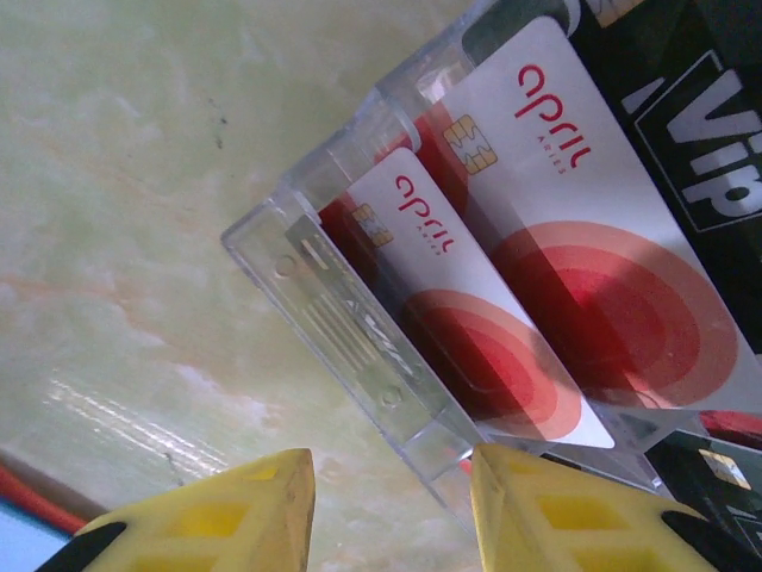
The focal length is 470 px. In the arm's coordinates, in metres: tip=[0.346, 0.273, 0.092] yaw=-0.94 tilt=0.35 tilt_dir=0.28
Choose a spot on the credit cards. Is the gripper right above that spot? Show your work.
Credit cards: at (572, 274)
Where the gripper would land: (364, 364)
Error right in the image ≈ 0.039 m
Error up in the image ≈ 0.037 m
Image right, in the arm's axes = (cos(yaw), sin(yaw)) = (cos(-0.94), sin(-0.94)) = (0.590, -0.808)
Image up, in the arm's axes = (-sin(yaw), cos(yaw)) = (0.808, 0.590)
Move = error right · image right + error up · image up = 0.039 · (0.590, -0.808) + 0.037 · (0.808, 0.590) = (0.053, -0.010) m
Target = tip + move = (0.346, 0.273) + (0.053, -0.010) = (0.399, 0.263) m
Distance to move = √(0.053² + (-0.010)²) = 0.054 m
Lined up (within 0.02 m)? 0.054 ≥ 0.02, so no
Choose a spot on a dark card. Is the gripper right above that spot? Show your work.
Dark card: at (703, 132)
Where the gripper would land: (364, 364)
Error right in the image ≈ 0.052 m
Error up in the image ≈ 0.062 m
Image right, in the arm's axes = (cos(yaw), sin(yaw)) = (cos(-0.94), sin(-0.94)) = (0.590, -0.808)
Image up, in the arm's axes = (-sin(yaw), cos(yaw)) = (0.808, 0.590)
Move = error right · image right + error up · image up = 0.052 · (0.590, -0.808) + 0.062 · (0.808, 0.590) = (0.081, -0.005) m
Target = tip + move = (0.346, 0.273) + (0.081, -0.005) = (0.427, 0.268) m
Distance to move = √(0.081² + (-0.005)²) = 0.081 m
Lined up (within 0.02 m)? 0.081 ≥ 0.02, so no
